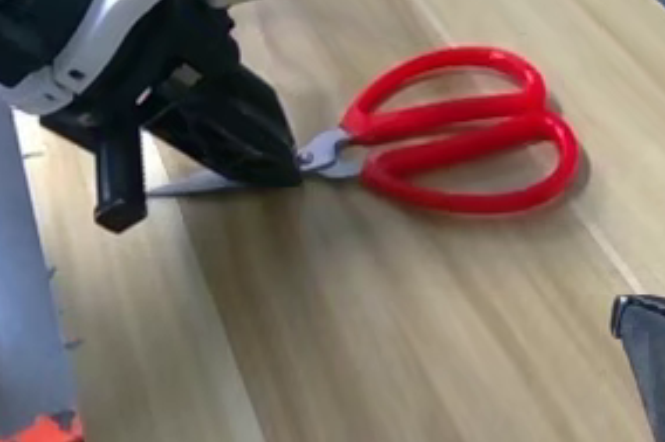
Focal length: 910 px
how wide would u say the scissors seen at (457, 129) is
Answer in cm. 9.2 centimeters.
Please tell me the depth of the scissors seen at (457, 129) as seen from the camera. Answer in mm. 358 millimeters.
